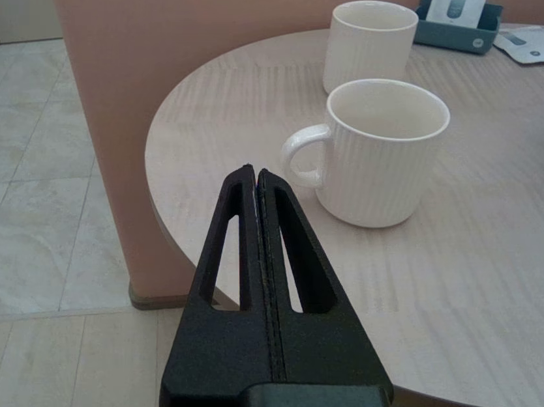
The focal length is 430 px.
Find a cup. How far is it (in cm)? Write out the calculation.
Position in the image: (368, 44)
Edges: (327, 43), (409, 53)
Size in the image = √((409 − 327)² + (53 − 43)²) = 83 px
True size ≈ 8.8 cm
Depth = focal length × true size ÷ size in the image = 430 × 8.8 ÷ 83 = 45.6 cm
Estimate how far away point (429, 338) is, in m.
0.274
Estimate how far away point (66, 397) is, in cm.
93.4
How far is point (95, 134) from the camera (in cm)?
75.4
